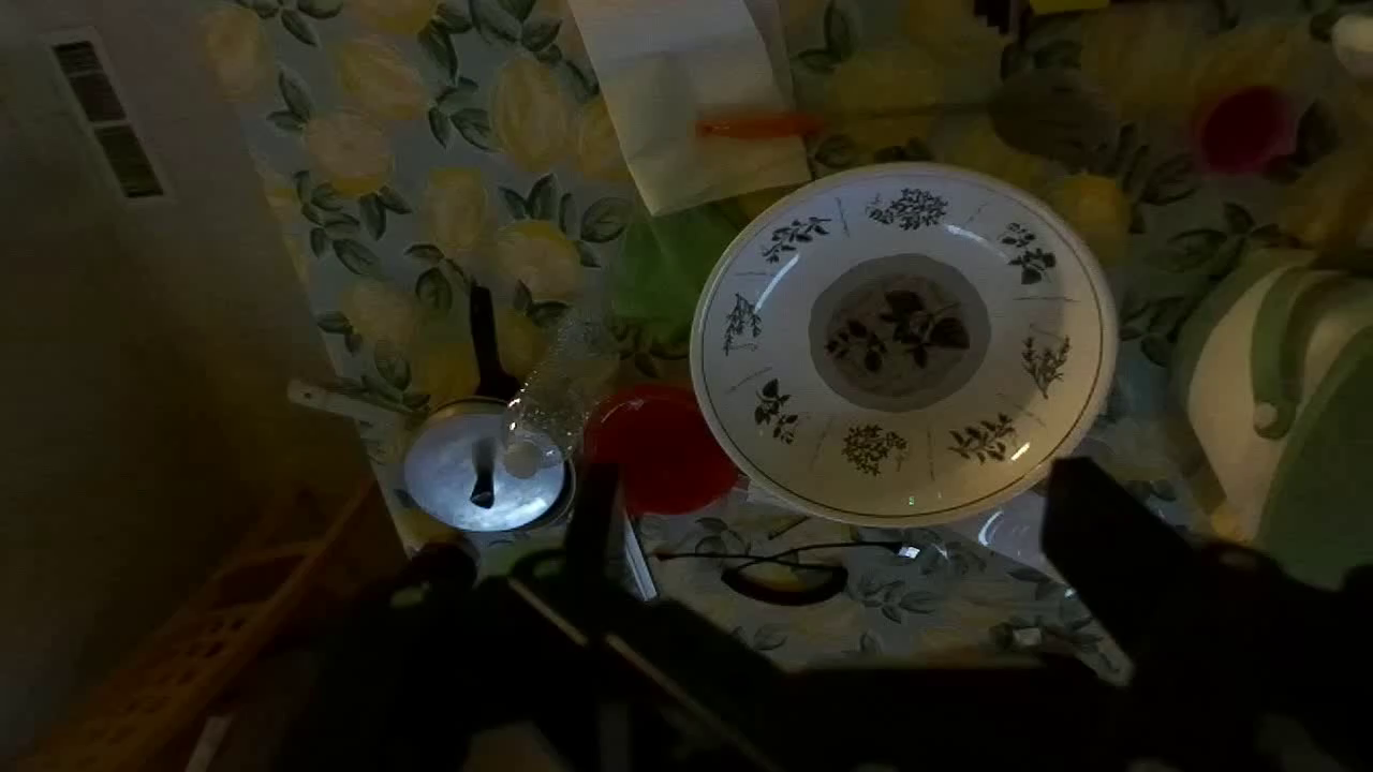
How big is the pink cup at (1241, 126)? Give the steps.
True span ≈ 6.2 cm
Edges: (1230, 93), (1256, 172)
Span in pixels = √((1256 - 1230)² + (172 - 93)²) = 83 px
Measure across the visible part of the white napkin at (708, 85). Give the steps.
True span ≈ 14.2 cm
Edges: (610, 109), (787, 67)
Span in pixels = √((787 - 610)² + (109 - 67)²) = 182 px
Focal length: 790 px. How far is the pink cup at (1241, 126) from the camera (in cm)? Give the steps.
Distance = focal length · true span / span in pixels = 790 · 6.2 / 83 = 59.0 cm
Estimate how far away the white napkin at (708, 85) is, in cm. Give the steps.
Distance = focal length · true span / span in pixels = 790 · 14.2 / 182 = 61.6 cm
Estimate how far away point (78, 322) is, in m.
1.528
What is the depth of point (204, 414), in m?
1.805
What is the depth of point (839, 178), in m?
0.570
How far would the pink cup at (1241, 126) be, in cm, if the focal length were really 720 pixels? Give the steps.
Distance = focal length · true span / span in pixels = 720 · 6.2 / 83 = 53.8 cm
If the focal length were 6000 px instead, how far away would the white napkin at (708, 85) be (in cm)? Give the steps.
Distance = focal length · true span / span in pixels = 6000 · 14.2 / 182 = 468.1 cm
